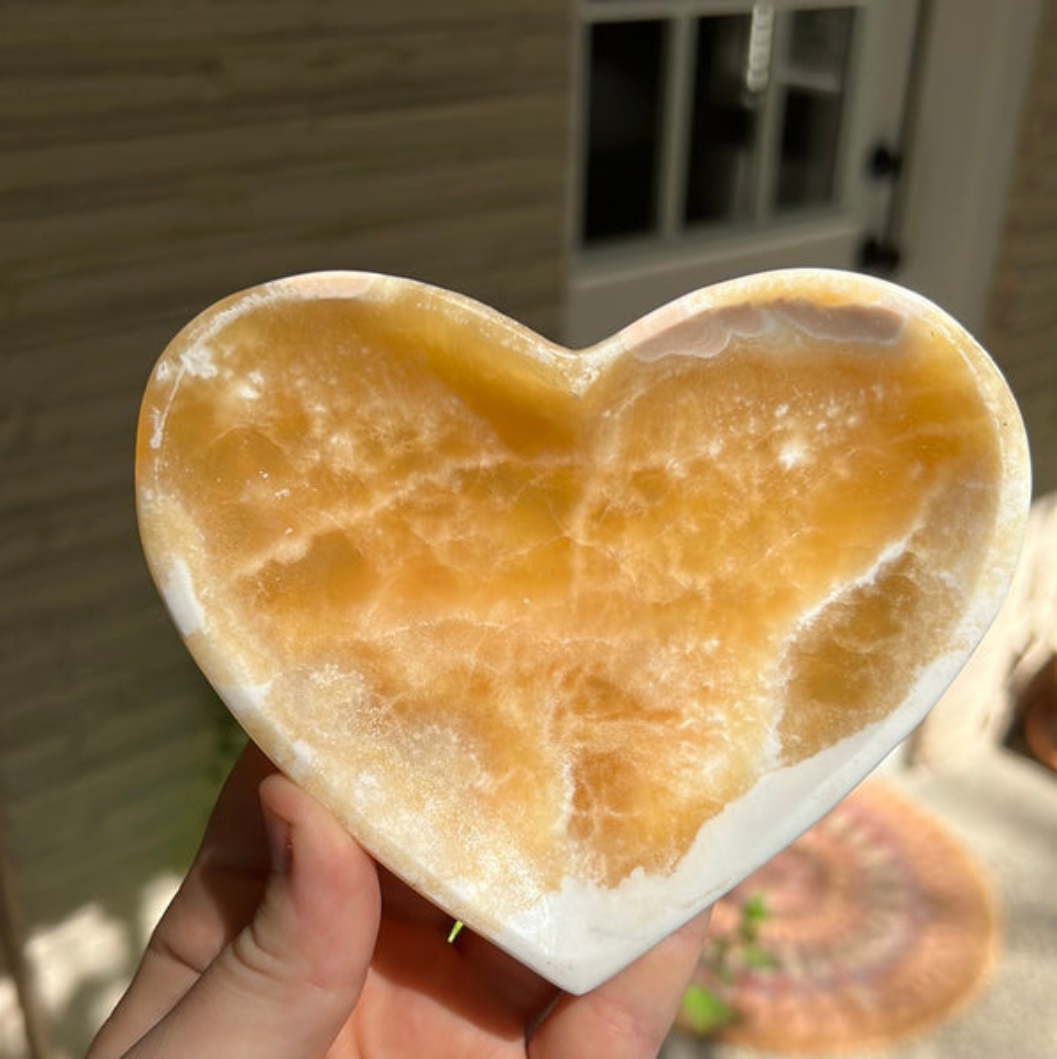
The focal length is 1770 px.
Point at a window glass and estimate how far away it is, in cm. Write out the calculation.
Pixel: (623, 129)
Endpoints: (616, 235), (629, 22)
Size in pixels = √((629 − 616)² + (235 − 22)²) = 213 px
Actual size ≈ 39.0 cm
Depth = focal length × actual size / size in pixels = 1770 × 39.0 / 213 = 324.1 cm
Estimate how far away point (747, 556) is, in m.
1.807
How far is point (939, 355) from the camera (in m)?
1.759
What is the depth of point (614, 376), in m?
1.808
